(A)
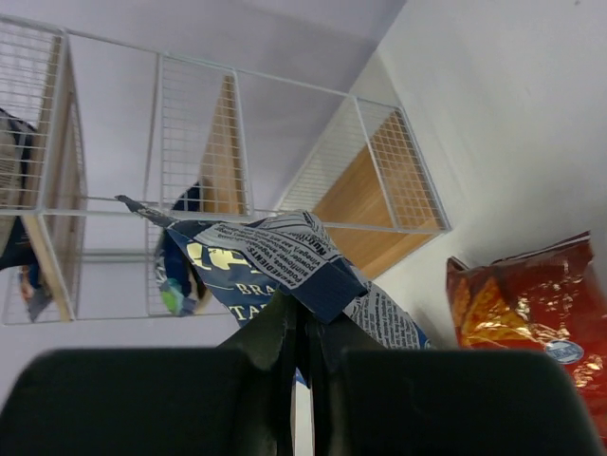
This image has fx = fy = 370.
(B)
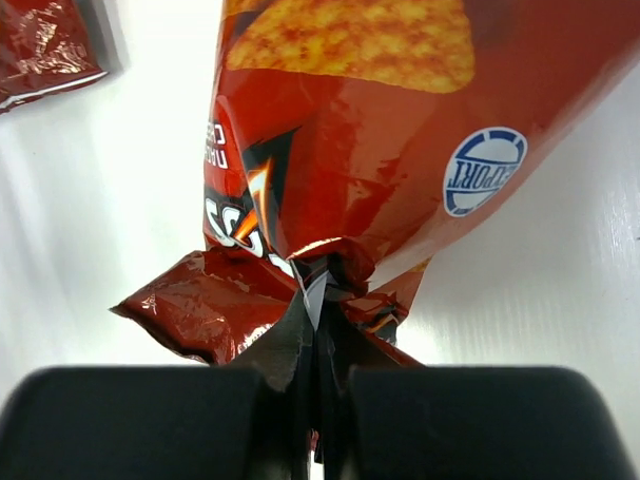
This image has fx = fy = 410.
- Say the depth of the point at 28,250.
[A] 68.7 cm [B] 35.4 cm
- B
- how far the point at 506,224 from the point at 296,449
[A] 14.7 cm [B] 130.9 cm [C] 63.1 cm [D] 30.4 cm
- A
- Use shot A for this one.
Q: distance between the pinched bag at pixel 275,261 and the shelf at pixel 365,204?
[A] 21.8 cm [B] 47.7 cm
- B
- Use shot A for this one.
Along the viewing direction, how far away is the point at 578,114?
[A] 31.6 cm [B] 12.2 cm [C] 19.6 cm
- A
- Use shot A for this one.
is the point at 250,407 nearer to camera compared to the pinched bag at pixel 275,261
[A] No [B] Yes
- B
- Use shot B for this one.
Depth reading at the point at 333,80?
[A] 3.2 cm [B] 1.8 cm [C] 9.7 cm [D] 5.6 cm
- C
